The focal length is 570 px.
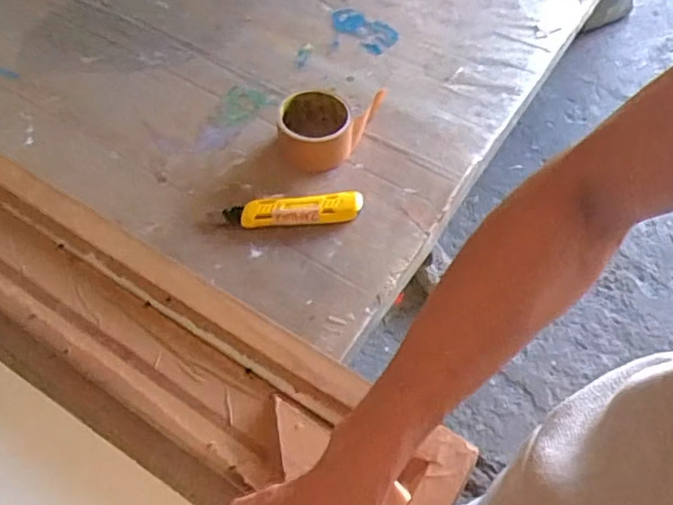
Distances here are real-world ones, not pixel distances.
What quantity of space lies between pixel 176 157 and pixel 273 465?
38.2 cm

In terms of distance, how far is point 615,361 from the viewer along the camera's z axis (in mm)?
1471

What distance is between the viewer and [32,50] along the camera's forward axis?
0.781 metres

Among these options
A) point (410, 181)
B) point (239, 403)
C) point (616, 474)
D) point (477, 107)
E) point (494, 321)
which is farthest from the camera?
point (477, 107)

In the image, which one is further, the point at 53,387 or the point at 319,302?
the point at 319,302

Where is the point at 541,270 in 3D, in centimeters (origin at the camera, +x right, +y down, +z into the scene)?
(12.3, 1.1, 34.3)

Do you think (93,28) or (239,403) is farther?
(93,28)

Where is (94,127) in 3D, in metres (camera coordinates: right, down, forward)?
(-0.294, -0.152, 0.693)

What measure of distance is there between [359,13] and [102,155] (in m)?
0.433

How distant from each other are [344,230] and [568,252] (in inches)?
12.09

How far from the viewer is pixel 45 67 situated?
762 millimetres

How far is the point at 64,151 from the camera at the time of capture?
66.3 centimetres

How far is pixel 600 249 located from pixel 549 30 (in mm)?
616

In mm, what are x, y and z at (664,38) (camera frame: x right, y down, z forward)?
(1282, -836, 2230)

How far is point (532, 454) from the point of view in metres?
0.334

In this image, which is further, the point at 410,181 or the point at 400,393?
the point at 410,181

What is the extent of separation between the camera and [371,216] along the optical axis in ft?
2.055

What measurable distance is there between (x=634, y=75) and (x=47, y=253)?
2.125 meters

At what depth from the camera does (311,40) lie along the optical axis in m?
0.804

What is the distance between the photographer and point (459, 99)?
74.4cm

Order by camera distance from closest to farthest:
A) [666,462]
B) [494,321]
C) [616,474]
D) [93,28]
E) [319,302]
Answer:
[666,462] → [616,474] → [494,321] → [319,302] → [93,28]

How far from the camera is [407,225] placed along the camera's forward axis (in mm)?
625

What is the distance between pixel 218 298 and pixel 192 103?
12.79 inches
